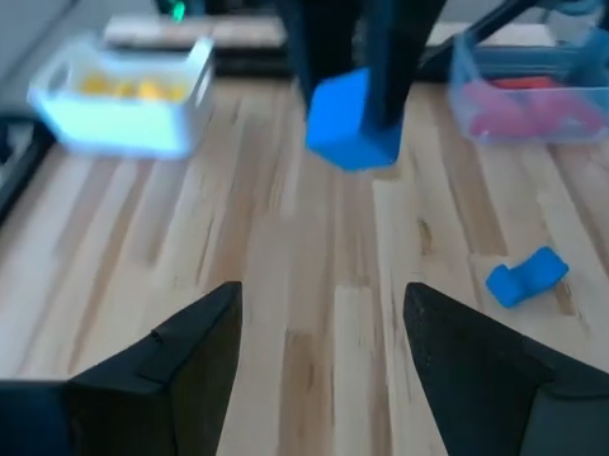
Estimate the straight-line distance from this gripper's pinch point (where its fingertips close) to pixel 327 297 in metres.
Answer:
0.28

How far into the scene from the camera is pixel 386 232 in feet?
1.42

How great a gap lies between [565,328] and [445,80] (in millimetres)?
384

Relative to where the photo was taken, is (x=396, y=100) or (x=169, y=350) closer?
(x=169, y=350)

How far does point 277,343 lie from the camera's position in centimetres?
35.8

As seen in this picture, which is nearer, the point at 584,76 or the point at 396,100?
the point at 396,100

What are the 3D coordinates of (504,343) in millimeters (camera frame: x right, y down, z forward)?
(36, 21, 74)

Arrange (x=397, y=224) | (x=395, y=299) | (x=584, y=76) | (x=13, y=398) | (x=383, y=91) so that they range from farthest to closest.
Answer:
1. (x=584, y=76)
2. (x=397, y=224)
3. (x=395, y=299)
4. (x=383, y=91)
5. (x=13, y=398)

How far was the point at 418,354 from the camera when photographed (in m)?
0.10

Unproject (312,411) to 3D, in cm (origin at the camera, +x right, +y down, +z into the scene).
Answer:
(0.6, 14.5, 32.3)

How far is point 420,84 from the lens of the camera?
0.60 m

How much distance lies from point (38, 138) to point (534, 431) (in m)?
0.60

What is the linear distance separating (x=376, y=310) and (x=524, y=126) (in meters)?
0.31

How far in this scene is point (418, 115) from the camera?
55.6 cm

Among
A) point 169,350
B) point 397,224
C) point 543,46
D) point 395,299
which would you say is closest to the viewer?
point 169,350

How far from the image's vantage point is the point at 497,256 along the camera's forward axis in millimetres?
415

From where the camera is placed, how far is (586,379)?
62mm

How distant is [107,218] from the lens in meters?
0.45

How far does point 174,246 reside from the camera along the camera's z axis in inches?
16.65

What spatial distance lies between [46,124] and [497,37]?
0.68 metres

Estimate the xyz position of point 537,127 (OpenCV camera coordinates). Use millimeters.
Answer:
(280, -121, 501)

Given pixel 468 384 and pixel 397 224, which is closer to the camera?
pixel 468 384

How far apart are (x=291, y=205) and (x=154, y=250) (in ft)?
0.50

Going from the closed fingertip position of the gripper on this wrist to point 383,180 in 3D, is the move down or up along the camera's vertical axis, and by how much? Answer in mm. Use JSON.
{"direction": "up", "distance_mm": 75}

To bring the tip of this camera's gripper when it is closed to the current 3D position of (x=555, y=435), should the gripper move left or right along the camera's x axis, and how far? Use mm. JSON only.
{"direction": "right", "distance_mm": 28}

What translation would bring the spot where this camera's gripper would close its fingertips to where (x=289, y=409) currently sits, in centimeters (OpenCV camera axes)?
(-1.9, 12.4, 21.4)

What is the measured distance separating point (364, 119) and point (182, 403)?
125mm
